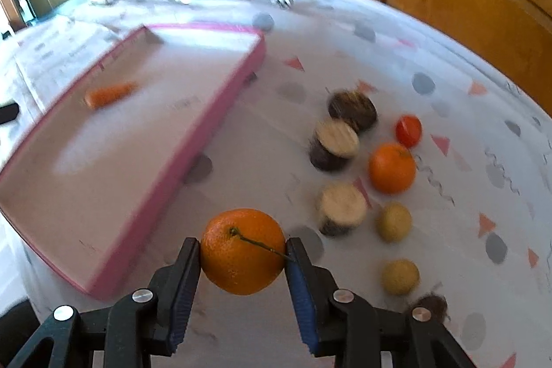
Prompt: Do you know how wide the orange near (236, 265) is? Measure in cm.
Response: 3.5 cm

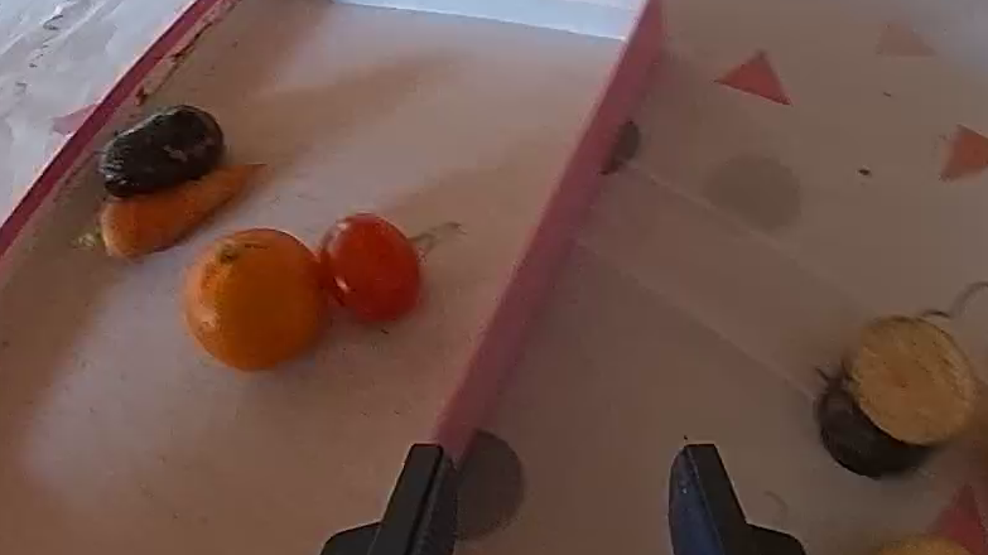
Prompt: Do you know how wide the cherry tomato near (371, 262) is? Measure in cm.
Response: 2.6 cm

